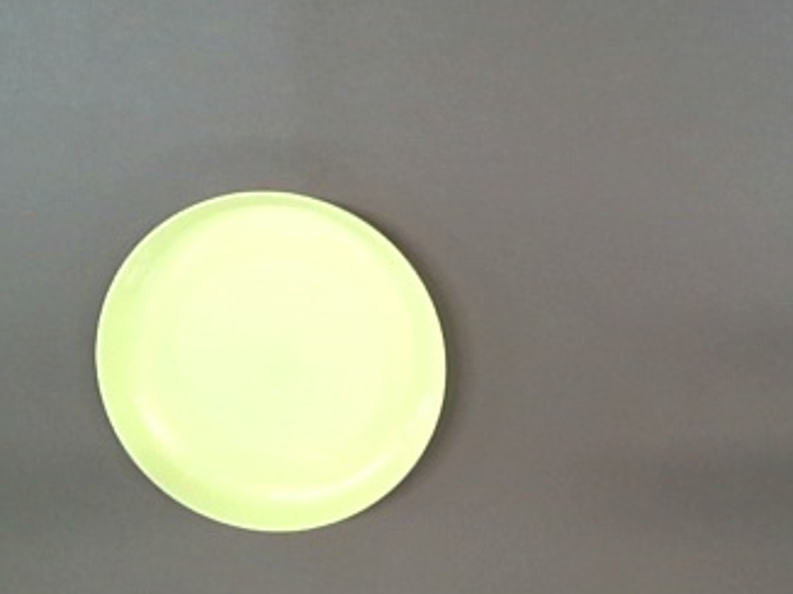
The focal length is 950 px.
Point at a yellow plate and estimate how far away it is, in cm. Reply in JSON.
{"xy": [268, 329], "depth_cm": 51.1}
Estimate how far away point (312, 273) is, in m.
0.505
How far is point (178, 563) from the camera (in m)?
0.538
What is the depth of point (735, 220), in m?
0.505
